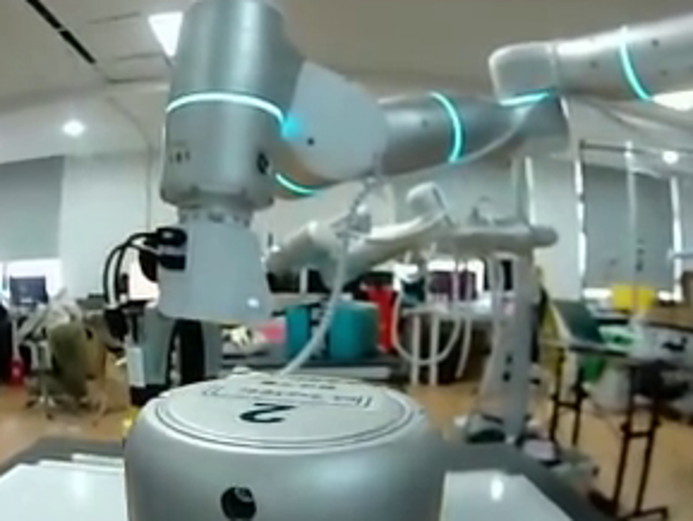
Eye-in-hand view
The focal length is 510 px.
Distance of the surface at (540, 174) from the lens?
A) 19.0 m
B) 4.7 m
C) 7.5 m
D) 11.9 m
B)
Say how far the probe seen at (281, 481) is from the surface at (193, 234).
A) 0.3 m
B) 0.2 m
A)
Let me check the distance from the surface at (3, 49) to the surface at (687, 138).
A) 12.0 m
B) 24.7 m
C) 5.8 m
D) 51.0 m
C)
